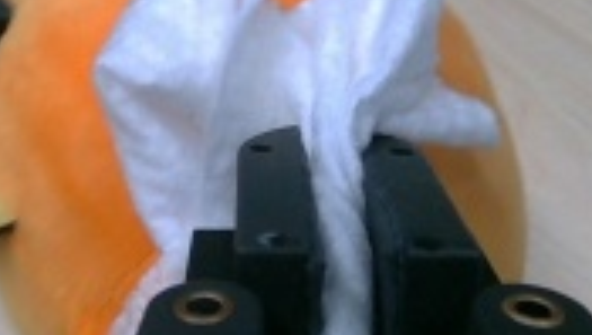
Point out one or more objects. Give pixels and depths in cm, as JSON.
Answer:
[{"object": "wipe", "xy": [245, 69], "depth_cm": 10.8}]

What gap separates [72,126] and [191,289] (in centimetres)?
5.4

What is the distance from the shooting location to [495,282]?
0.079 m

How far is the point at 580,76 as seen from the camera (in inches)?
9.66

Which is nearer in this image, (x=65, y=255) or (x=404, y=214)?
(x=404, y=214)

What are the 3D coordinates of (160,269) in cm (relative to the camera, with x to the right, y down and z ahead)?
(-2.0, 1.4, 10.5)

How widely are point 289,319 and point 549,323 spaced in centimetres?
2.5

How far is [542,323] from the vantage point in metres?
0.068

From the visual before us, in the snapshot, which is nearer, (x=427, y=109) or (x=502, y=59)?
(x=427, y=109)

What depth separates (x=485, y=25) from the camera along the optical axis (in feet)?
0.865

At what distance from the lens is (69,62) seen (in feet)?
0.403

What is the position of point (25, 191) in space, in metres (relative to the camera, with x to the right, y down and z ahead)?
(-0.045, 0.004, 0.119)

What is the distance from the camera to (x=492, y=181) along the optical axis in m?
0.142

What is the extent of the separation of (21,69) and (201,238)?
59 millimetres

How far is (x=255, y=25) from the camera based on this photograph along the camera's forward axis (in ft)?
0.373

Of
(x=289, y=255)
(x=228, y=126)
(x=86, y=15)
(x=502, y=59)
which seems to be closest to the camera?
(x=289, y=255)

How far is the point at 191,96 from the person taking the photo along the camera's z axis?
10.0 cm
